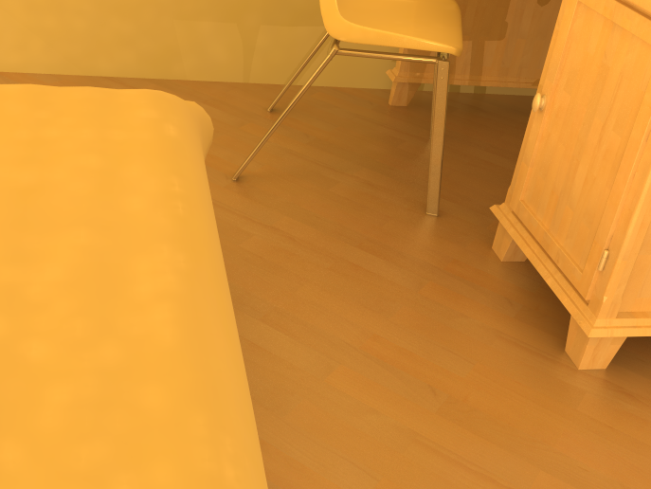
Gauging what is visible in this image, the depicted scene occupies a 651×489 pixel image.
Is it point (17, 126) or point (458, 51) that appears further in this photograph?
point (458, 51)

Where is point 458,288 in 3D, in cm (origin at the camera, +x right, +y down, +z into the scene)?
(30, 10, 191)

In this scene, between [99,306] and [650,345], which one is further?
[650,345]

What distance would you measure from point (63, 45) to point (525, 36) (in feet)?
4.90

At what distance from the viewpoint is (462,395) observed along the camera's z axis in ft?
5.25

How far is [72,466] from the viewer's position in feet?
2.53

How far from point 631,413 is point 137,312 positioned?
105 cm

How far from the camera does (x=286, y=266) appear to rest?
1.88 metres

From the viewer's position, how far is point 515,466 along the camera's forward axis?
4.81 ft

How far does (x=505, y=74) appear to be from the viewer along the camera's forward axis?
2.82m

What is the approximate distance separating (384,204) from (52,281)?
51.2 inches

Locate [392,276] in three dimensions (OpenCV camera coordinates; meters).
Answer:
(0.15, 0.07, 1.91)

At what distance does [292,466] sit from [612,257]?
714mm

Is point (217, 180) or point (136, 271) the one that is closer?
point (136, 271)

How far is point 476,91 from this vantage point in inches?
119

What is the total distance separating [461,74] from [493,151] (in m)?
0.34

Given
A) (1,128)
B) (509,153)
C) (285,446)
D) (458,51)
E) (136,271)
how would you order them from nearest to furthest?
(136,271)
(1,128)
(285,446)
(458,51)
(509,153)

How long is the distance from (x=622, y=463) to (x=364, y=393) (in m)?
0.46

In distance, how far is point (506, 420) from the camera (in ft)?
5.12

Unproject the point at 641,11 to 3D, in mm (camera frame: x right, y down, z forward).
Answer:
(564, -417, 1518)

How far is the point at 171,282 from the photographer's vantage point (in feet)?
3.40

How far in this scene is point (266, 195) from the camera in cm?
215

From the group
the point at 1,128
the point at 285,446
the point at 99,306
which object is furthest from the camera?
the point at 285,446
